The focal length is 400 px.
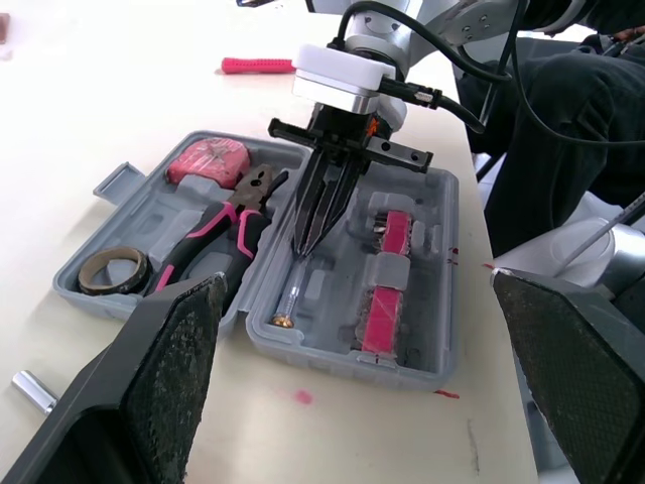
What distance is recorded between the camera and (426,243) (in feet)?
0.909

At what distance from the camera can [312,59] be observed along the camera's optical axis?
198 millimetres

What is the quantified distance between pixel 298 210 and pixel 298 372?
0.103 m

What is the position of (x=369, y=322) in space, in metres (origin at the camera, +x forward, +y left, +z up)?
(0.226, -0.026, -0.044)

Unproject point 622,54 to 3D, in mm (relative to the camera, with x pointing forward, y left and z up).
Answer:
(824, -627, 398)

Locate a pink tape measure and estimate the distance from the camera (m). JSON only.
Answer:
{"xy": [207, 161], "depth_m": 0.320}

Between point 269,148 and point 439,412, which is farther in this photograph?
point 269,148

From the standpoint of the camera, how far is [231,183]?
0.313m

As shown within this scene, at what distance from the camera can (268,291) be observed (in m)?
0.240

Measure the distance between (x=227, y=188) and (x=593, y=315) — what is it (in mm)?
279

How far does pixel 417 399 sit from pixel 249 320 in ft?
0.335

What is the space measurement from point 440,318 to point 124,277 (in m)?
0.192

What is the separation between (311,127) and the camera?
263 millimetres

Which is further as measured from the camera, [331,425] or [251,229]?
[251,229]

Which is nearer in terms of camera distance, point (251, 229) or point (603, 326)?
point (603, 326)

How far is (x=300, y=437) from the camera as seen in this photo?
0.664 feet

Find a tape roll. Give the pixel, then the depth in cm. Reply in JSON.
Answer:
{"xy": [106, 270], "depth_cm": 25.0}

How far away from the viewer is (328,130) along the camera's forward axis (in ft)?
0.847

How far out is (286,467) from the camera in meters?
0.192
